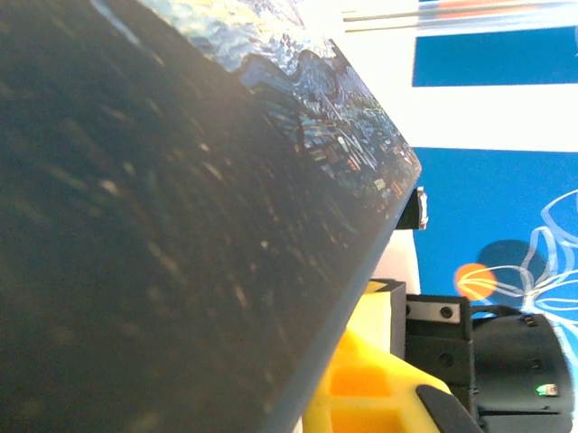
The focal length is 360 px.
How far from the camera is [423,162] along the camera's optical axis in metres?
0.64

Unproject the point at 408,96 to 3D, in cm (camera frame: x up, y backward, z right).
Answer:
(22.4, -65.9, 22.2)

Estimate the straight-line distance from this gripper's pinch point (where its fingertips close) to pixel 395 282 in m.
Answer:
0.07

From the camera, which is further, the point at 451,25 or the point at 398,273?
the point at 451,25

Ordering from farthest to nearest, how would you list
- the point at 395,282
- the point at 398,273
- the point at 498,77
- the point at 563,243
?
the point at 498,77, the point at 563,243, the point at 398,273, the point at 395,282

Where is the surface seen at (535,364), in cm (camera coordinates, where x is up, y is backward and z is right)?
(-8.6, -20.3, 14.2)

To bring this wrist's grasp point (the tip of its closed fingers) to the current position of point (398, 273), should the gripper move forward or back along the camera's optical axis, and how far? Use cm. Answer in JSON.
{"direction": "forward", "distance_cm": 10.6}

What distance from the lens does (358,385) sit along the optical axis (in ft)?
0.22

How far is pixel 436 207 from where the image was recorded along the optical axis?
629 millimetres

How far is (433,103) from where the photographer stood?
2.115ft

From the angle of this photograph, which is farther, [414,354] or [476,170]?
[476,170]

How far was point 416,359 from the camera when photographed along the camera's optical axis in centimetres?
16.4

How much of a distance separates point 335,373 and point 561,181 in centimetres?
67.0

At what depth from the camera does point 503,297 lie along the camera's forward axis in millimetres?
586

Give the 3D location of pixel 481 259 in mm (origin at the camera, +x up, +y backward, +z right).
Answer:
(-74, -601, 327)

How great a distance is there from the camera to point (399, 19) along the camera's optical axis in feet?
2.13

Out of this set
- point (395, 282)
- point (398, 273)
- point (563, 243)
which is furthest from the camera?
point (563, 243)

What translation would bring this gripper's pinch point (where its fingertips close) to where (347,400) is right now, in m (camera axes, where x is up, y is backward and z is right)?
(0.003, 0.034, 0.008)

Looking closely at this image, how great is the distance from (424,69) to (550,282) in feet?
1.40

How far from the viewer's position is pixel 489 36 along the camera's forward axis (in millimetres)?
624

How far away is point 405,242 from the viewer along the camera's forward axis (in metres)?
0.21

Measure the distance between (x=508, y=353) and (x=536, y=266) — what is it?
456 millimetres

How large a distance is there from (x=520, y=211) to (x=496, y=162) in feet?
0.30

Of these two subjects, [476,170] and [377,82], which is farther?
[377,82]

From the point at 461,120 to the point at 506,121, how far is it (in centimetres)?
7.0

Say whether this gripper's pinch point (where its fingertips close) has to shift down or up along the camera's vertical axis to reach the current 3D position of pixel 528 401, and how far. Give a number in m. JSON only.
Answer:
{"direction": "down", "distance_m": 0.072}

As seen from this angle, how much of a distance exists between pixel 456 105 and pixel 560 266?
31.9 cm
